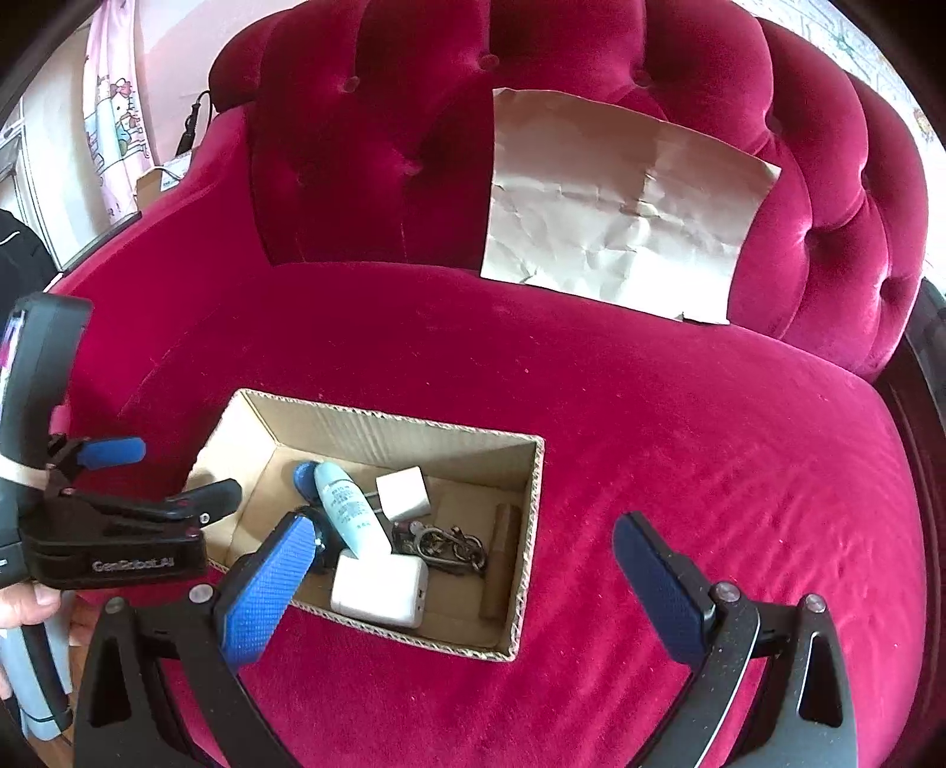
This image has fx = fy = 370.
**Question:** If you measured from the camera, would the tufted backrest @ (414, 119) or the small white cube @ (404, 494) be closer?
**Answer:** The small white cube.

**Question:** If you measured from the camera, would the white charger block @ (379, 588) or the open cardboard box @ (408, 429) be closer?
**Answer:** The white charger block.

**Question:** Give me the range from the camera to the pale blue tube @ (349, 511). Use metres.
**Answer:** 0.198 m.

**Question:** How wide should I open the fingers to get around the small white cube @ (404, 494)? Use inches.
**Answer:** 1.2 in.

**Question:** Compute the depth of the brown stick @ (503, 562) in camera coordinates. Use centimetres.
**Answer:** 20.7 cm.

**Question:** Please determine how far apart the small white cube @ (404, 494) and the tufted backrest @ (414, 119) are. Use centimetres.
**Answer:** 42.8 cm.

